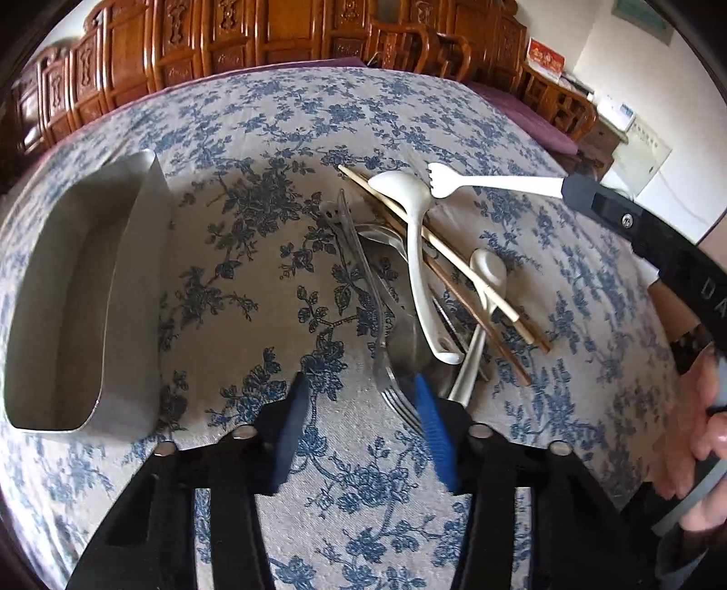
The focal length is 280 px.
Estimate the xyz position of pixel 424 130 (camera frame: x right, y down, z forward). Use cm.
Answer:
(7.8, -22.9, 29.9)

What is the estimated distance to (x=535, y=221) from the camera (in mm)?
243

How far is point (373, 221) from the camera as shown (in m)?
0.20

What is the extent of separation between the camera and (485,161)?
282 mm

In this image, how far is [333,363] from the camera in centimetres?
15.0

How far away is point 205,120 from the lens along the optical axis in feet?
0.87

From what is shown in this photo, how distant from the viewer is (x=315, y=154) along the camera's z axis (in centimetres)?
23.7

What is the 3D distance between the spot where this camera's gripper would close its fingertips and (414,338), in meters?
0.05

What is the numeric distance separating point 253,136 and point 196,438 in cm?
29.3

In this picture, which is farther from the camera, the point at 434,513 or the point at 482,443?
the point at 434,513

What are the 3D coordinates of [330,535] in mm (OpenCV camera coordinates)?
(-17, 115, 106)

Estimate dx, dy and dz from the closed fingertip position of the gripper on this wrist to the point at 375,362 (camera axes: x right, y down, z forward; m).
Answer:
(0.007, -0.005, 0.023)

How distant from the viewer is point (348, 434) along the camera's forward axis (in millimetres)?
133

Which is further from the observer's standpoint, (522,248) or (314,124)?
(314,124)

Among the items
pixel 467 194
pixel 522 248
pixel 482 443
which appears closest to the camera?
pixel 482 443

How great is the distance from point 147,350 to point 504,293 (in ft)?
0.74

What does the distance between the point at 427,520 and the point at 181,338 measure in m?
0.17

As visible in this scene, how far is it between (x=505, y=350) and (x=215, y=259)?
20.3cm

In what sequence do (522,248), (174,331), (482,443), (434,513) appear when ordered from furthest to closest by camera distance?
(522,248) → (174,331) → (434,513) → (482,443)

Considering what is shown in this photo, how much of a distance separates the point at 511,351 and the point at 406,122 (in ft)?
1.01

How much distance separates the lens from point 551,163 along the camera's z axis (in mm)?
344

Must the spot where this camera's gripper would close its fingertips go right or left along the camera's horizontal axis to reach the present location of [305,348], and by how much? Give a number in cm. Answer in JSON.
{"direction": "left", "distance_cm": 3.2}

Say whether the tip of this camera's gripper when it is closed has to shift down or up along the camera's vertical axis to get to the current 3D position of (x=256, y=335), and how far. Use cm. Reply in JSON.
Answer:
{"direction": "up", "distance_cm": 2.0}

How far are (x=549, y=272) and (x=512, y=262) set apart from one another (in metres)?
0.04

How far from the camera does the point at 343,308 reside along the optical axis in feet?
0.55

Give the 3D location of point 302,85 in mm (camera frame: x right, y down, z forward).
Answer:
(-100, -368, 343)
